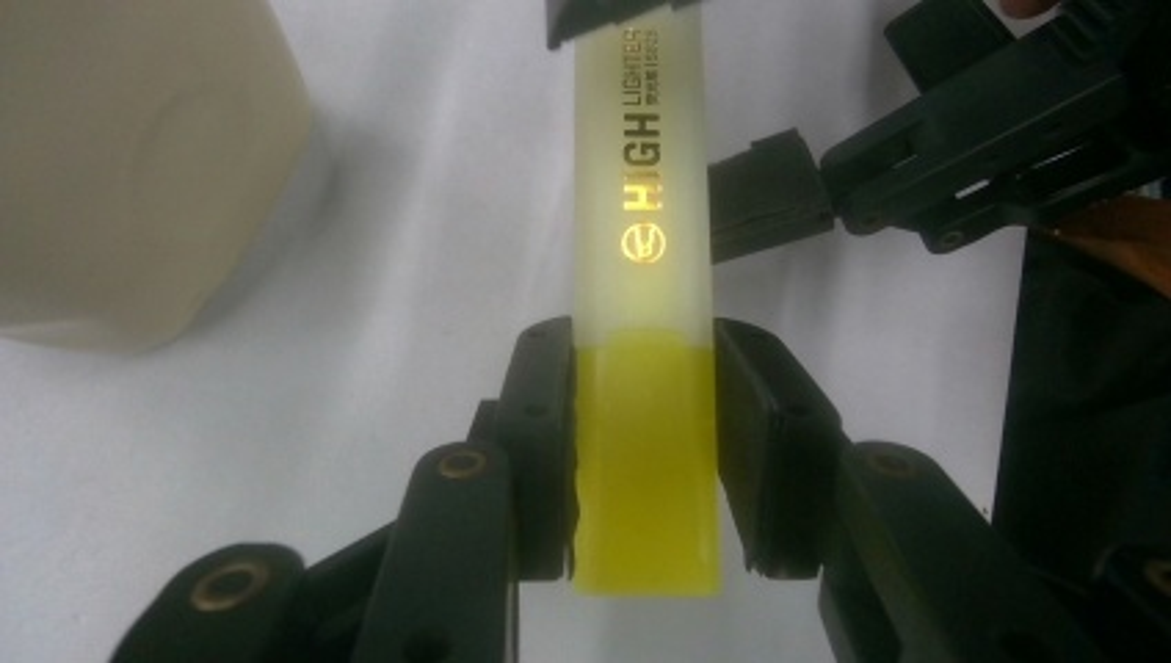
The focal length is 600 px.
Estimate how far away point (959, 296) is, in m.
0.18
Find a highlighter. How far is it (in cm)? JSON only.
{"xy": [647, 526], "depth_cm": 8.0}
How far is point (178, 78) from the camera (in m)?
0.10
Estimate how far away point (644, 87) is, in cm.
9.3
